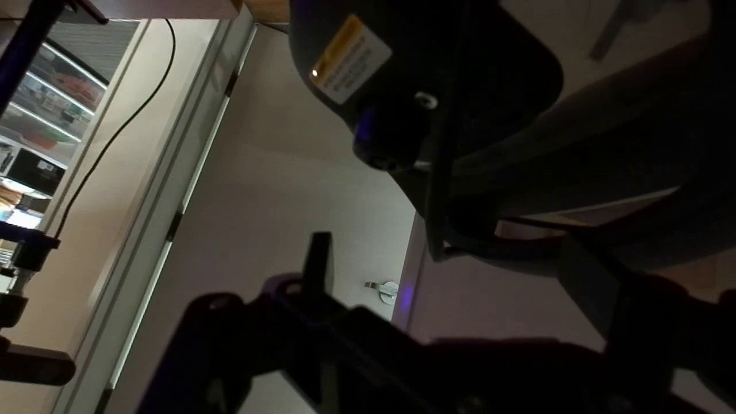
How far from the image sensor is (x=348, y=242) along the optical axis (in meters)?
1.634

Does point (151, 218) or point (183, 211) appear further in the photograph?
point (183, 211)

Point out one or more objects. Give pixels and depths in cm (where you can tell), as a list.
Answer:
- dark lid (501, 63): 14.3 cm
- cable (441, 190)

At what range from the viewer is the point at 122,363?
143.0 cm

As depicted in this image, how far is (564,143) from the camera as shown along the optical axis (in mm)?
189

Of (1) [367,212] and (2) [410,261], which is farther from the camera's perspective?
(1) [367,212]

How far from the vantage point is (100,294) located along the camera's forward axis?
132.6cm

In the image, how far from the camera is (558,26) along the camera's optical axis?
136 mm

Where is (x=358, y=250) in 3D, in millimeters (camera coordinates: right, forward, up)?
(-47, 1636, -167)

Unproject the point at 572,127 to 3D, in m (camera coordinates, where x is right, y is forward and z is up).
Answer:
(0.085, 0.177, 0.034)

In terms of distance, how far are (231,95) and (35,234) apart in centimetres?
139.3

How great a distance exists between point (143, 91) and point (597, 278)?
5.873 ft

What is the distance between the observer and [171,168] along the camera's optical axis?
4.912 feet

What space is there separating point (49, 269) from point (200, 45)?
95.1 cm

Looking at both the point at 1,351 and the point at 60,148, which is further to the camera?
the point at 60,148

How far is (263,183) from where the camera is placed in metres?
1.642

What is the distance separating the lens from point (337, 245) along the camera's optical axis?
162.7cm

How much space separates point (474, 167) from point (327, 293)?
0.446 ft
